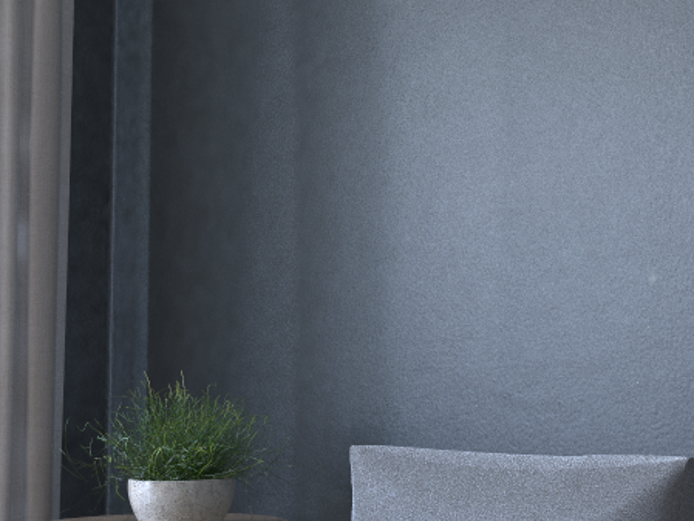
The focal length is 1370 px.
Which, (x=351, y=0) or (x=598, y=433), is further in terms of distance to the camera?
(x=351, y=0)

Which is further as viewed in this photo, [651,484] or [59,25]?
[59,25]

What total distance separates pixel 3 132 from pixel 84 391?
81 cm

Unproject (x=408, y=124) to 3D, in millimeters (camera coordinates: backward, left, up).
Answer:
(-3223, -146, 319)

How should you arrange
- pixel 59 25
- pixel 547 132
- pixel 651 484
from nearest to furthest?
pixel 651 484, pixel 547 132, pixel 59 25

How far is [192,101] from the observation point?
3895 mm

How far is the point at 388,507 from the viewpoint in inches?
104

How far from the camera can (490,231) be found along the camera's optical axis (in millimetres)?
3001

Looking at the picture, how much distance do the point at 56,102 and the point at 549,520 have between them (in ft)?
6.79

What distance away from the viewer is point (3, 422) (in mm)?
3642

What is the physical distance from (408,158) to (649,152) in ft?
2.29

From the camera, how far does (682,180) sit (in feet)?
8.60

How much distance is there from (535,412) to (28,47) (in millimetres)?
1826

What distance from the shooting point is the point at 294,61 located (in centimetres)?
356

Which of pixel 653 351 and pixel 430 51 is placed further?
pixel 430 51

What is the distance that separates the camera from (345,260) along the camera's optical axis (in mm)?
3361

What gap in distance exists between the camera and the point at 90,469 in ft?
13.3

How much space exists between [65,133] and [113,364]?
2.27ft

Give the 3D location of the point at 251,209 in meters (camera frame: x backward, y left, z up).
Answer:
(-3.66, 0.25, 0.13)

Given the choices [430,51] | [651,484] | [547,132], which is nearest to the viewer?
[651,484]

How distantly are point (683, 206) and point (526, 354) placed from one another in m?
0.50

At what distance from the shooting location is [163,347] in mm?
3924

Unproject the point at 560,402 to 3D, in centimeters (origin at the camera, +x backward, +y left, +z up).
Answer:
(-282, -44, -30)
